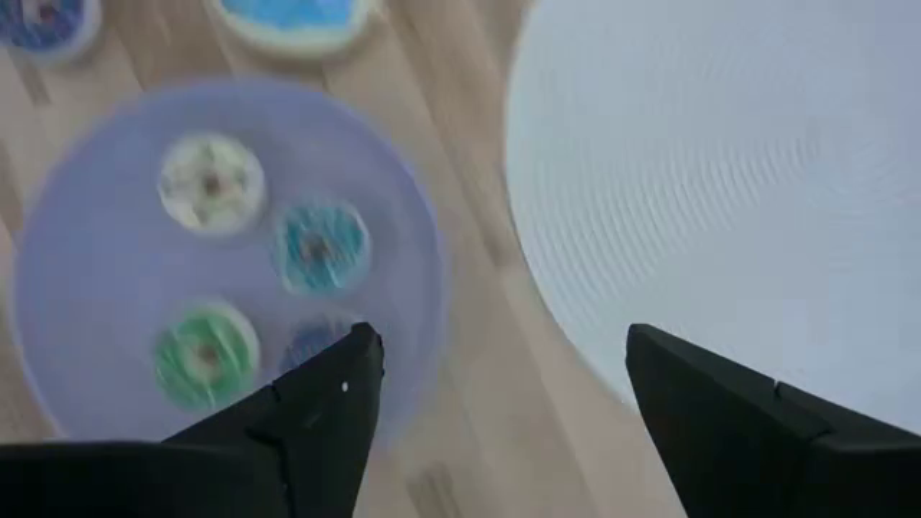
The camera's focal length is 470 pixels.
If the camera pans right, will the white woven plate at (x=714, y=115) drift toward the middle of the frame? yes
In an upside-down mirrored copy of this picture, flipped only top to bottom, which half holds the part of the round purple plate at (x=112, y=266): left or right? left
